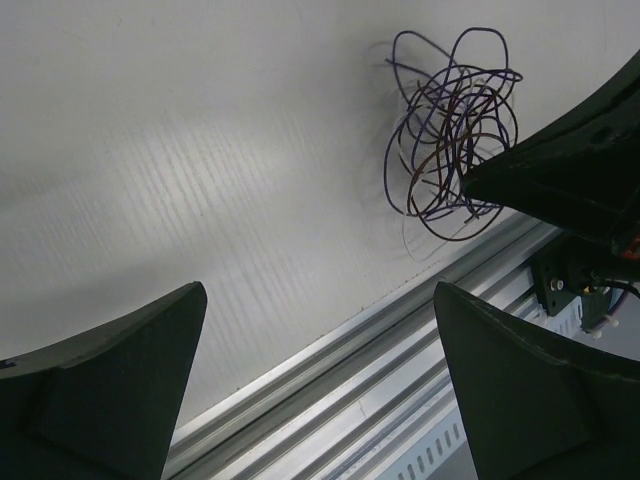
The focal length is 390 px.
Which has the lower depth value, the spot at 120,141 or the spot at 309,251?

The spot at 120,141

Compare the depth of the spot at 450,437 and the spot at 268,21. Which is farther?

The spot at 450,437

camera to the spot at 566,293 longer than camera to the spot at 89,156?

Yes

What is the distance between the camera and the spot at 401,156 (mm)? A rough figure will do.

281 millimetres

